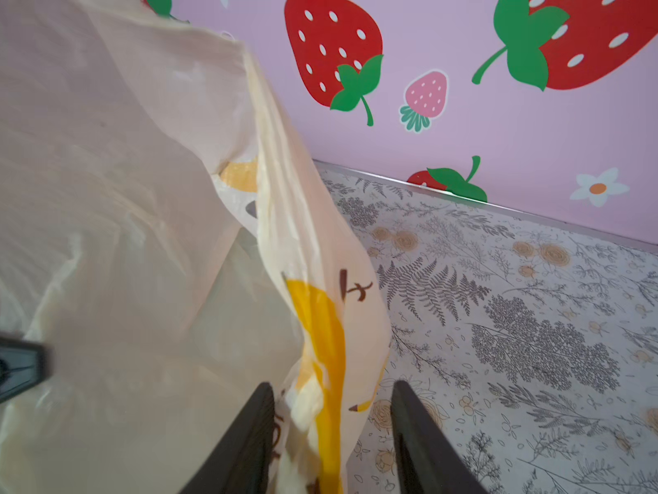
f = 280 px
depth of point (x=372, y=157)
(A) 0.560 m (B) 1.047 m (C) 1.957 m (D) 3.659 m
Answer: (A) 0.560 m
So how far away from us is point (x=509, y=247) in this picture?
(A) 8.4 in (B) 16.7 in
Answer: (B) 16.7 in
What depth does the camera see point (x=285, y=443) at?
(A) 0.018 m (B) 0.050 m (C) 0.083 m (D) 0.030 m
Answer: (C) 0.083 m
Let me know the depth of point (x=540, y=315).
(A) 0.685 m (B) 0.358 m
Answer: (B) 0.358 m
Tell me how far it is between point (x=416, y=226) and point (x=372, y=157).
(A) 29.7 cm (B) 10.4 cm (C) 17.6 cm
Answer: (C) 17.6 cm
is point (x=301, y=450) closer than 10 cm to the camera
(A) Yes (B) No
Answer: (A) Yes
